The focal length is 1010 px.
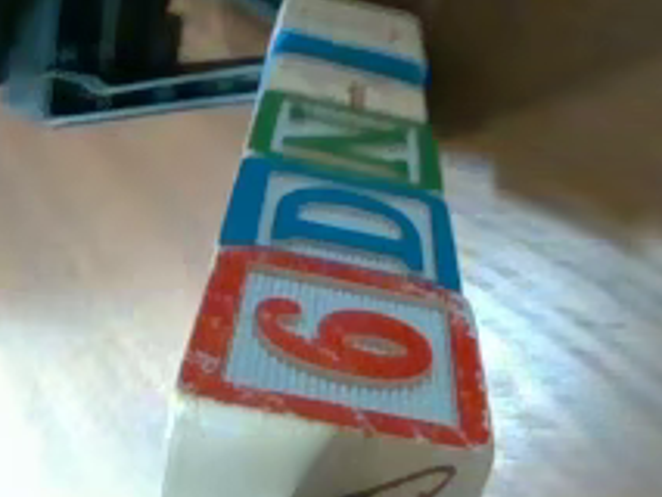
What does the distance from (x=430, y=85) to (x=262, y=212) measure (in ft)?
0.336

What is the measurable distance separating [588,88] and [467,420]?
4.00 inches

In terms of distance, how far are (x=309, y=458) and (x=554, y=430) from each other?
10.9cm

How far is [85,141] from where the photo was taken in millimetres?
403

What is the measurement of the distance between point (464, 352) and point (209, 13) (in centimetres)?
22.3

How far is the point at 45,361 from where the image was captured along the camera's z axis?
1.487 feet

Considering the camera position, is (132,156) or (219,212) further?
(132,156)

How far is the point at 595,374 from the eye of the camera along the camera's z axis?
182 millimetres

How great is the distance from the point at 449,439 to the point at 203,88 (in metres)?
0.163

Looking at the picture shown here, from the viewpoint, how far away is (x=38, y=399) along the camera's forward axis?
1.519ft

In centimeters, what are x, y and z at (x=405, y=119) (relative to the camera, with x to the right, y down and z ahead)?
(1.2, -2.1, 16.5)

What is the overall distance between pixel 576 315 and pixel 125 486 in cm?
23.3

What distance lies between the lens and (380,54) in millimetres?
190

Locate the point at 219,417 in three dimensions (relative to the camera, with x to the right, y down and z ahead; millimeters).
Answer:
(-10, 15, 91)

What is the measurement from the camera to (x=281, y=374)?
9.7cm

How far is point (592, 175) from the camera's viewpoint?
182 mm

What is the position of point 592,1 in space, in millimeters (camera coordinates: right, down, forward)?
(47, -45, 180)

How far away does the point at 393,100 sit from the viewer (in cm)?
17.1

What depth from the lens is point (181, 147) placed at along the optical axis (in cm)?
32.8
